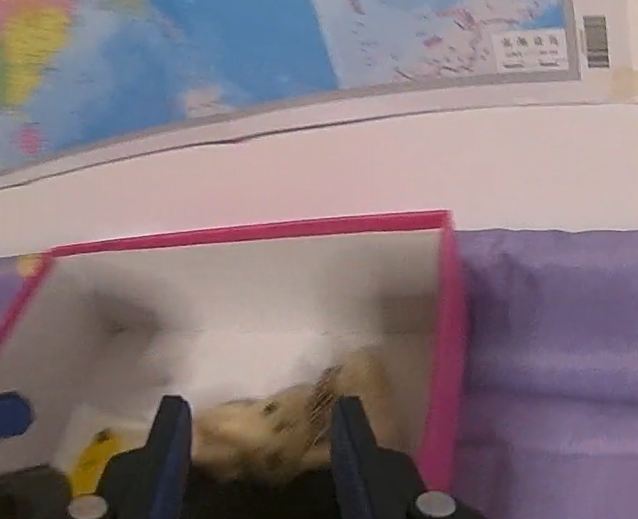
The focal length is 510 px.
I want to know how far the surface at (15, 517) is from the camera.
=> 11.7 cm.
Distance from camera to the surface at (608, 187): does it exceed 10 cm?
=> yes
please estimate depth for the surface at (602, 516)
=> Roughly 19.8 cm from the viewpoint.
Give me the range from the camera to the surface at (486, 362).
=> I'd say 29.8 cm.
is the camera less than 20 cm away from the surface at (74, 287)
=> no
